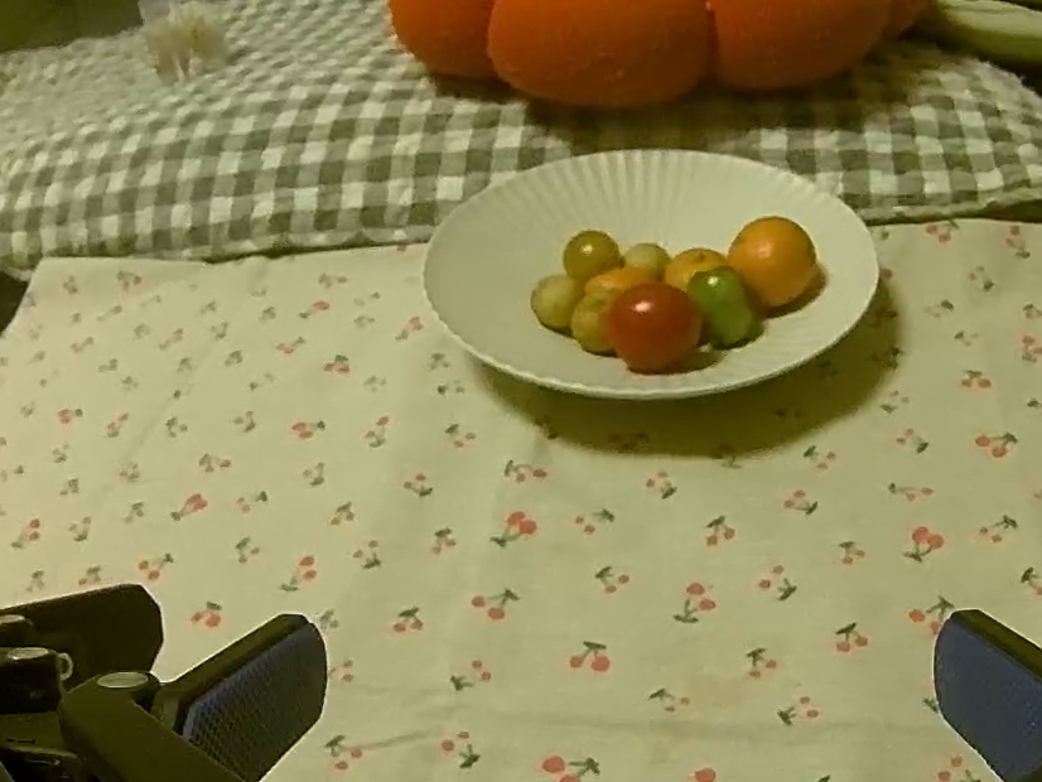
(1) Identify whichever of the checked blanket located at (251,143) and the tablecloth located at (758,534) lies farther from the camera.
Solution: The checked blanket
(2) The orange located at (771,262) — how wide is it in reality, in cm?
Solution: 3.5 centimeters
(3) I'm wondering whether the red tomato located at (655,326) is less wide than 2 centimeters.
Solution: No
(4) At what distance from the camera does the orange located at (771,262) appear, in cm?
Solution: 40.5 centimeters
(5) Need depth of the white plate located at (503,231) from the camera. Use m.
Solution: 0.466 meters
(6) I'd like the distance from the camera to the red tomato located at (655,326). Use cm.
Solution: 37.5 centimeters
